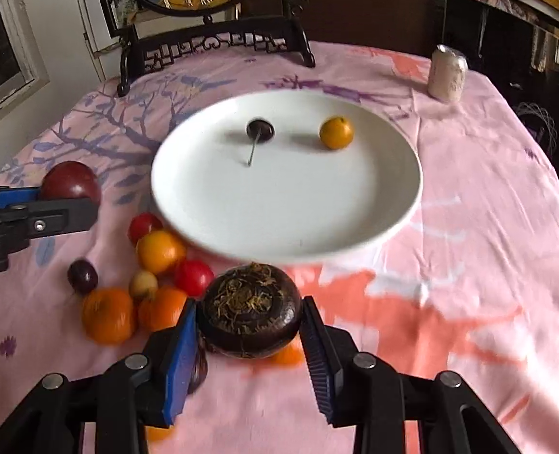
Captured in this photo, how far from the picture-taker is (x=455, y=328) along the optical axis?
17.9 cm

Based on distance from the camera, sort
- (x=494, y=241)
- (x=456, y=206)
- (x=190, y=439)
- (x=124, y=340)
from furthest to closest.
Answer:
(x=456, y=206), (x=494, y=241), (x=124, y=340), (x=190, y=439)

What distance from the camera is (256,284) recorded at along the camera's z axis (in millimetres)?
109

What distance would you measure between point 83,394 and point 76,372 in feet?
0.526

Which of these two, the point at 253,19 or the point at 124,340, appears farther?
the point at 253,19

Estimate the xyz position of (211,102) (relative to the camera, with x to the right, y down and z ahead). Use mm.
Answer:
(-98, -184, 403)

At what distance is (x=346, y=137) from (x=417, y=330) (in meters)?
0.196

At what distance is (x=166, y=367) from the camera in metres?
0.068

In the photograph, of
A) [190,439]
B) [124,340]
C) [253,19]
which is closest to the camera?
[190,439]

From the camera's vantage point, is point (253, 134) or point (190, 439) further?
point (253, 134)

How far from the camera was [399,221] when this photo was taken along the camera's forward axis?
20.8 centimetres

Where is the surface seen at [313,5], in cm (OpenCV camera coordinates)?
(15.9, -88.5, 94.3)

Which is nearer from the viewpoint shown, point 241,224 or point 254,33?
point 241,224

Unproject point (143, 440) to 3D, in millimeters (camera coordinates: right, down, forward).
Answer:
(-27, 45, 45)

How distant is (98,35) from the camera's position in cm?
105.1

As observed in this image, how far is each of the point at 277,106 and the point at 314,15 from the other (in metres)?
0.953

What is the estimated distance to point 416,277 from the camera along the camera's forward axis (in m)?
0.214

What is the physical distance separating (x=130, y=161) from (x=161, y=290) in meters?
0.215

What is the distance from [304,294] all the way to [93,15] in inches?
62.88

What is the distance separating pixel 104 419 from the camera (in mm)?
45

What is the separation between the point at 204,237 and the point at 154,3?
0.509 metres

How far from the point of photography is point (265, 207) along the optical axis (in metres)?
0.260

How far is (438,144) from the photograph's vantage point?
0.325m
